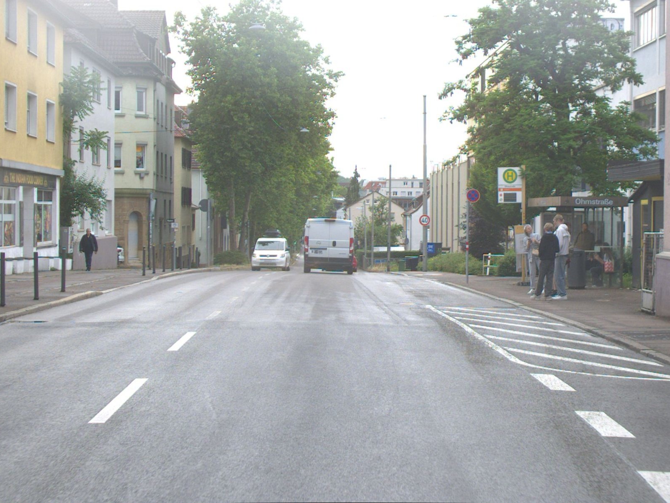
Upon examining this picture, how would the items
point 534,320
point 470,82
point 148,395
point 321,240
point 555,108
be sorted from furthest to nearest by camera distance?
point 321,240, point 470,82, point 555,108, point 534,320, point 148,395

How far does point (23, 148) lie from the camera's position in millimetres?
45365

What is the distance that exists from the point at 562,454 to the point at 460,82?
38570mm

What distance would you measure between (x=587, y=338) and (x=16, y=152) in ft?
87.7

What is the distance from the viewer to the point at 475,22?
46.3 metres

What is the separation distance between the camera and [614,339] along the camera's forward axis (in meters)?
21.2

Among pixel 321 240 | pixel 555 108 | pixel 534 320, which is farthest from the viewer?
pixel 321 240

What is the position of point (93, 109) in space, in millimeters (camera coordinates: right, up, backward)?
(-9176, 5379, -54599)

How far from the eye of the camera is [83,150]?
5791cm

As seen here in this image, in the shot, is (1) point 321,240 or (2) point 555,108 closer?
(2) point 555,108

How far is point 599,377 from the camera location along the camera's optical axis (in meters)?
15.7

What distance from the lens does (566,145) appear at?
149ft

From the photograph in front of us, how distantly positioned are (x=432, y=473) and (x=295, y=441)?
1.46 meters

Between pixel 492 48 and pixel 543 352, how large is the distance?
27.8m

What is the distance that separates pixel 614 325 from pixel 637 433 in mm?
13099

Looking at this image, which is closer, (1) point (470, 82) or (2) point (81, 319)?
(2) point (81, 319)

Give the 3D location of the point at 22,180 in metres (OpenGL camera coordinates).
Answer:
(-10.03, 2.26, -46.11)

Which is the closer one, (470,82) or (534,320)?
(534,320)

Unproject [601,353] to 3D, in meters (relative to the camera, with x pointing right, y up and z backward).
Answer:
(3.57, -1.36, -19.23)

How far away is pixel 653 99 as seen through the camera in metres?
54.1

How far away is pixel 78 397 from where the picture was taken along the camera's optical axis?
12.4 metres

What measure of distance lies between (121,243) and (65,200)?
516 inches

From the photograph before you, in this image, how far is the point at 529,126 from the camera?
43.5 meters
